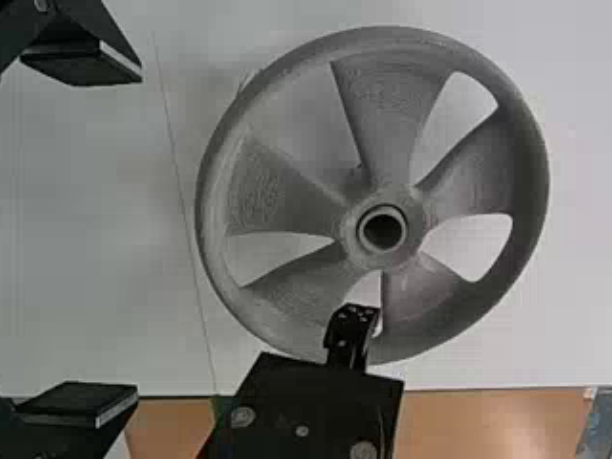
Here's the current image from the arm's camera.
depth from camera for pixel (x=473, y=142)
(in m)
approx. 0.310 m

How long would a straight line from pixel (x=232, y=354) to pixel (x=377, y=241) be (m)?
approx. 0.290 m

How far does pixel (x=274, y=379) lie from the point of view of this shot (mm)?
approx. 225 mm

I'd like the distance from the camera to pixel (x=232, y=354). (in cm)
approx. 53.1 cm

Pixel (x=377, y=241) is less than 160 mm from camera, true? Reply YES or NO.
NO

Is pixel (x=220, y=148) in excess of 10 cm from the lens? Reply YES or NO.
YES

